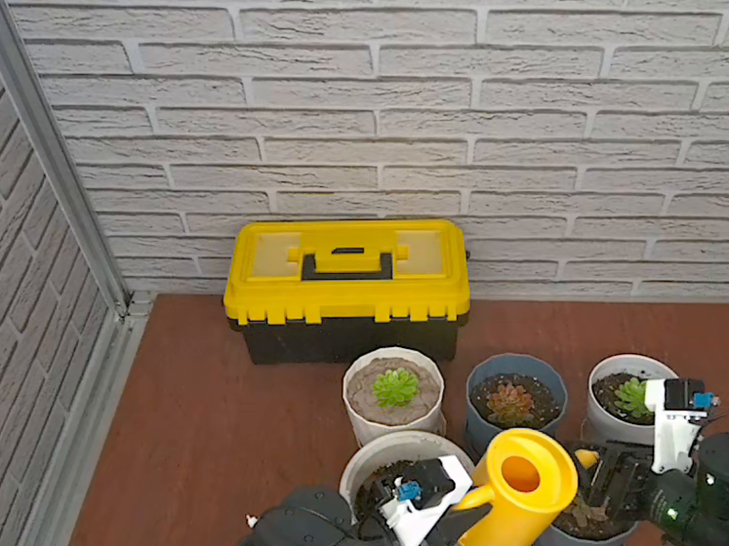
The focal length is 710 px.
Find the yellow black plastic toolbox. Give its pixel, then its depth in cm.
(300, 292), 101.7 cm
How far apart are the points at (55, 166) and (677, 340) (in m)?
1.009
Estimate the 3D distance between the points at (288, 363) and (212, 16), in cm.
49.9
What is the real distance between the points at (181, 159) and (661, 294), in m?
0.834
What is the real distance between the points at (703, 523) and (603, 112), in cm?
62.6
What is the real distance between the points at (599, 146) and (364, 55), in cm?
36.4
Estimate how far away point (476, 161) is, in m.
1.062
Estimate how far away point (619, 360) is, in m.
1.002
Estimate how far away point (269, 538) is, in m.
0.519
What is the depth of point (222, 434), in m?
1.056
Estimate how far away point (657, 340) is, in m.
1.185
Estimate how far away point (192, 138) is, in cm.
103.3
